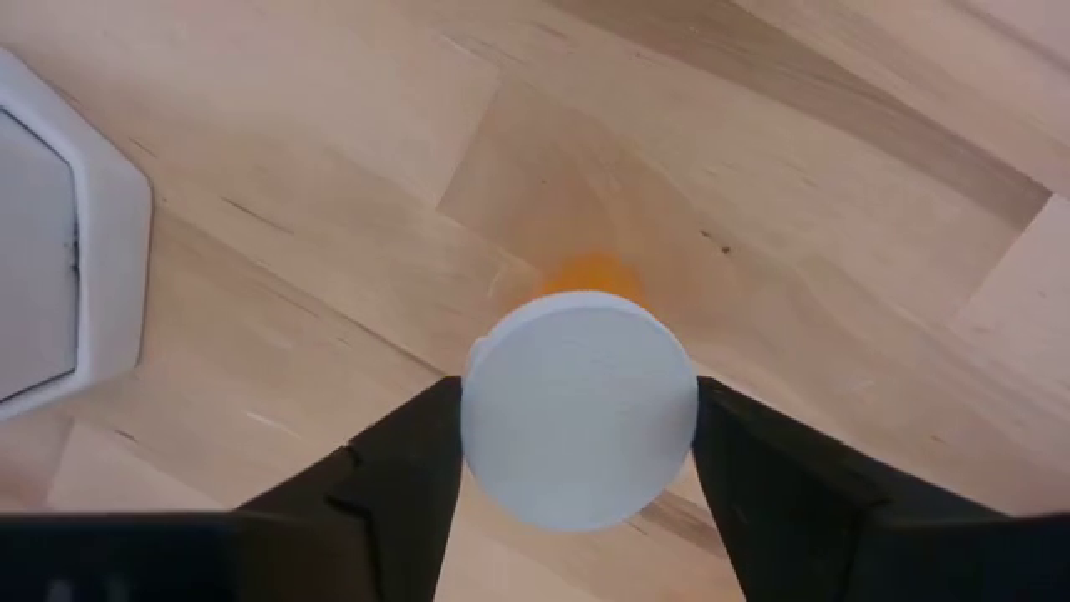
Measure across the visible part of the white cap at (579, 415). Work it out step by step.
Actual span: about 4.6 cm
Edge pixels: (579, 293), (579, 529)
Apparent span = 529 - 293 = 236 px
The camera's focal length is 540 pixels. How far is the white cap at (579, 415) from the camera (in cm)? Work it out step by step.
Depth = focal length * actual span / apparent span = 540 * 4.6 / 236 = 10.5 cm
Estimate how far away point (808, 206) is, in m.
0.159
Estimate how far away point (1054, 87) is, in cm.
14.6
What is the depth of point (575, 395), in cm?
10.0
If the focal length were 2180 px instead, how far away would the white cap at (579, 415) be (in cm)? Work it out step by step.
Depth = focal length * actual span / apparent span = 2180 * 4.6 / 236 = 42.5 cm
